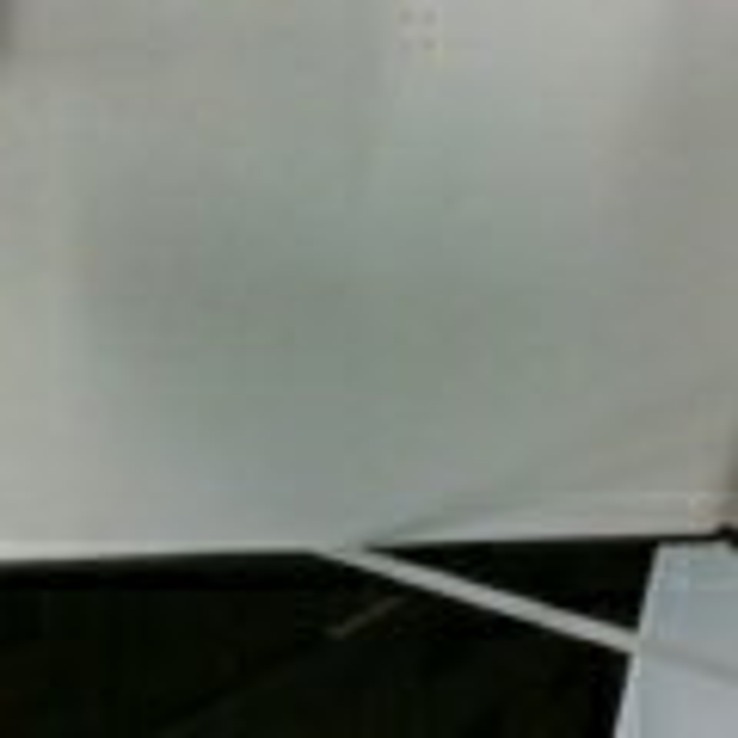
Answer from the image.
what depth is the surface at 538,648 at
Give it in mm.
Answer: 530 millimeters
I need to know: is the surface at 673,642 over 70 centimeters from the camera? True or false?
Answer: false
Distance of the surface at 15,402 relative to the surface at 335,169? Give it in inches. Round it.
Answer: 3 inches
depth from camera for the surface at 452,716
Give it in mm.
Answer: 499 millimeters
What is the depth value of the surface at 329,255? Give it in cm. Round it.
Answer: 17 centimeters
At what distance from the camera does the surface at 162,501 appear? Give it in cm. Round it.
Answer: 19 centimeters
